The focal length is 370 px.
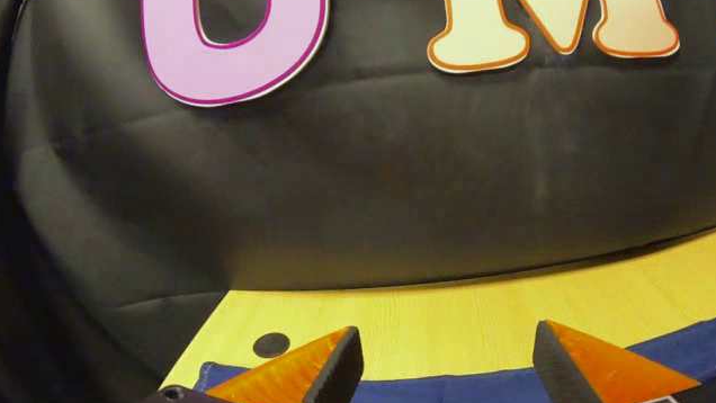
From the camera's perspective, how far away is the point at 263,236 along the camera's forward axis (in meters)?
0.50

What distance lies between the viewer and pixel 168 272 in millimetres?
564

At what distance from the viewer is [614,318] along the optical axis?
336 mm

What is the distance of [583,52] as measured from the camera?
314 mm

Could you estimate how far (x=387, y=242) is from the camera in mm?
471

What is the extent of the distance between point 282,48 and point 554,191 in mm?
377

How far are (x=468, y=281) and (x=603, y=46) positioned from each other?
404 millimetres

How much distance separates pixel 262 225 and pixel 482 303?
12.53 inches

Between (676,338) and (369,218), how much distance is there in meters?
0.41

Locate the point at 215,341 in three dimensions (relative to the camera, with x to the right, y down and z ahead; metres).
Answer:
(-0.220, 0.230, 0.466)

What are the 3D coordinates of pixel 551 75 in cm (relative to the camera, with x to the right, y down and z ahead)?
(20.9, -16.0, 33.4)

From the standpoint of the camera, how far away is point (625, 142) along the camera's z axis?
0.35 metres

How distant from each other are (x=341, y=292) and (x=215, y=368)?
0.776 feet

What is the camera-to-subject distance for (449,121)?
379 millimetres

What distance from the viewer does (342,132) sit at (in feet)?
1.32

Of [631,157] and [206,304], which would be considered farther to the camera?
[206,304]

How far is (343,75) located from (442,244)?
10.62 inches

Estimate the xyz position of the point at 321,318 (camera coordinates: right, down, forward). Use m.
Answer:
(-0.059, 0.187, 0.490)

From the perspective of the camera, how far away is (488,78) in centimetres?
34.9

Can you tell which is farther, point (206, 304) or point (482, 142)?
point (206, 304)
